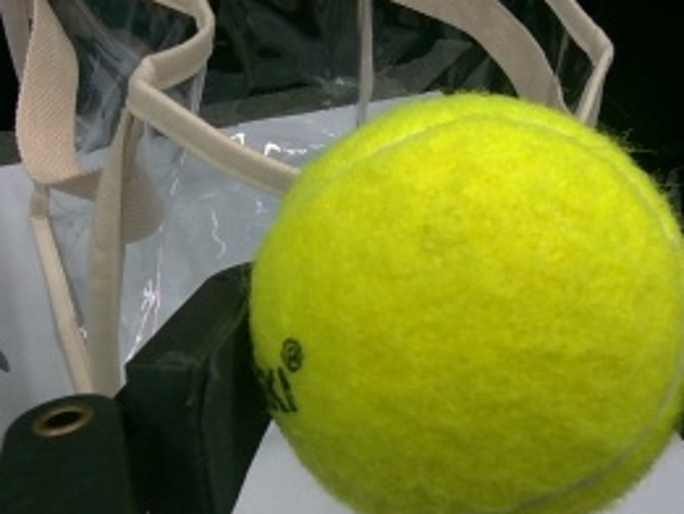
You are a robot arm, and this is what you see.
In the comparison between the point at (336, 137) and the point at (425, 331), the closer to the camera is the point at (425, 331).
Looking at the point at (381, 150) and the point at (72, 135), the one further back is the point at (72, 135).
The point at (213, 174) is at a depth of forty-five centimetres.
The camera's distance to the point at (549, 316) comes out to six centimetres.
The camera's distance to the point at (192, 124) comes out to fifteen centimetres.
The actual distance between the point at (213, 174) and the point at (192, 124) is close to thirty centimetres.
